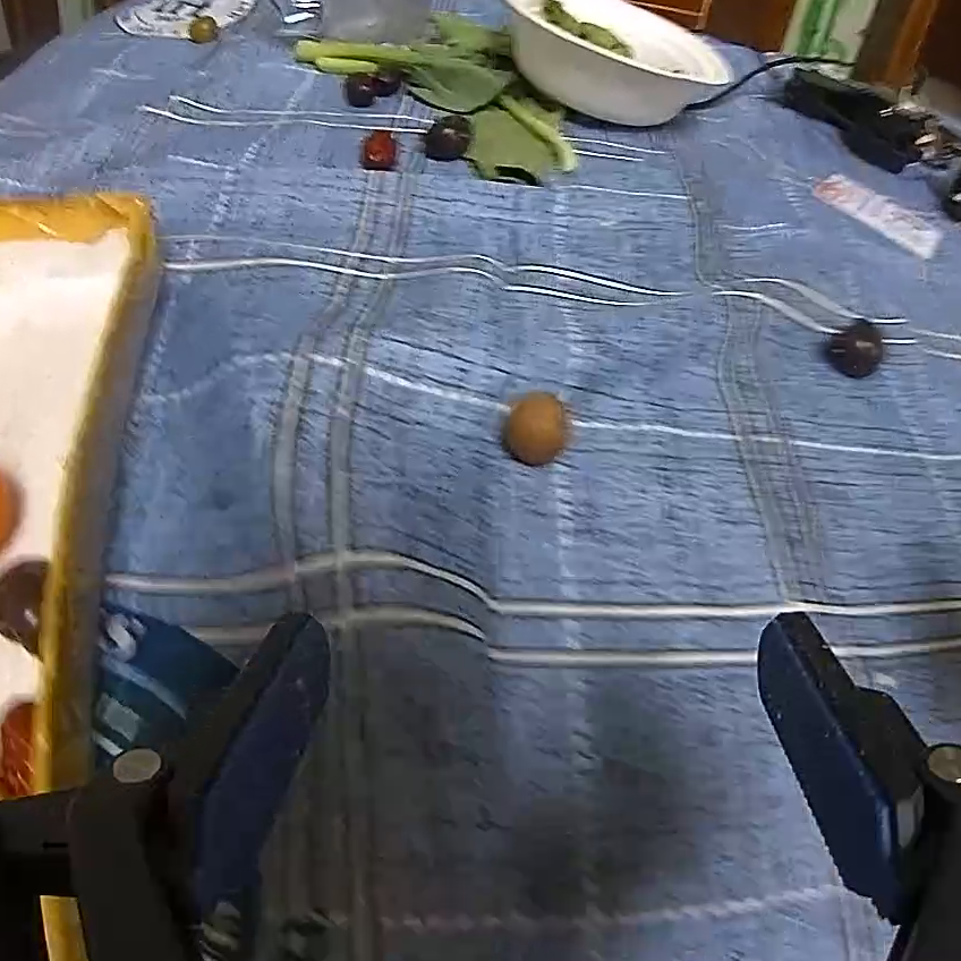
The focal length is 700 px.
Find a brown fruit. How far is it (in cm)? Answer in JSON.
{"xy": [534, 427], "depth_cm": 21.0}
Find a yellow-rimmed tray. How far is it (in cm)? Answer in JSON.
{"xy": [109, 399], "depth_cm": 17.4}
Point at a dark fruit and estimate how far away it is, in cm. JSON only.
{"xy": [857, 348], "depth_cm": 27.0}
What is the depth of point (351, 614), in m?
0.155
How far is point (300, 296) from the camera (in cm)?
24.5
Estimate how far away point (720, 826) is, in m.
0.153
